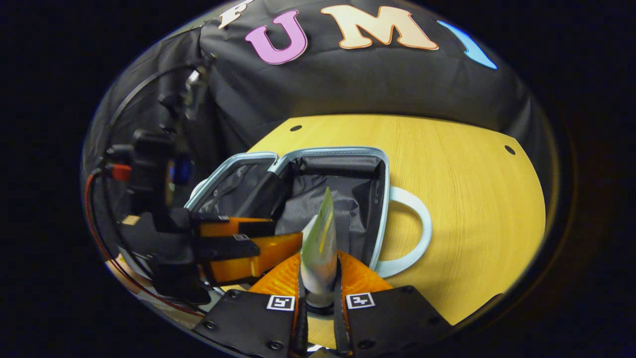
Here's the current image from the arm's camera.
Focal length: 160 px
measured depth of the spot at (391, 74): 0.379 m
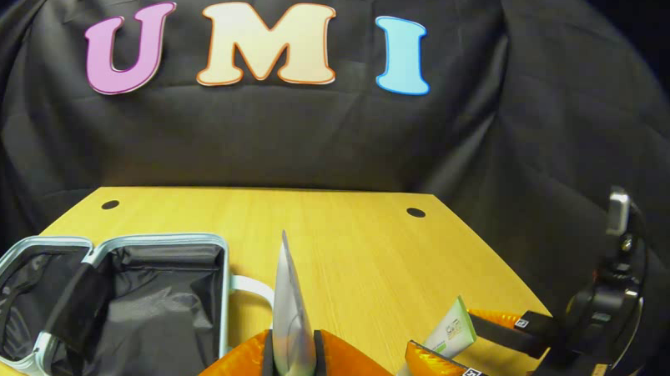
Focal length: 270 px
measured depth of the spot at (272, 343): 0.097 m
